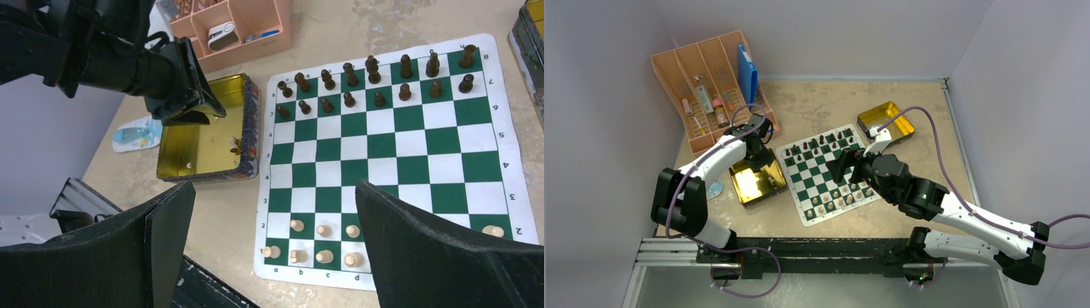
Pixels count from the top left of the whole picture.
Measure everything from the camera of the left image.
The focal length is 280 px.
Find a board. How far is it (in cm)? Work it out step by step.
Position in the image: (385, 160)
Endpoints: (259, 195), (517, 142)
Size in pixels = √((517 − 259)² + (195 − 142)²) = 263 px
True size ≈ 33.7 cm
Depth = focal length × true size ÷ size in pixels = 280 × 33.7 ÷ 263 = 35.9 cm
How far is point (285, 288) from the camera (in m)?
0.382
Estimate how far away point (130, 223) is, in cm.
8.7
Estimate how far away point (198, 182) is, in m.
0.476
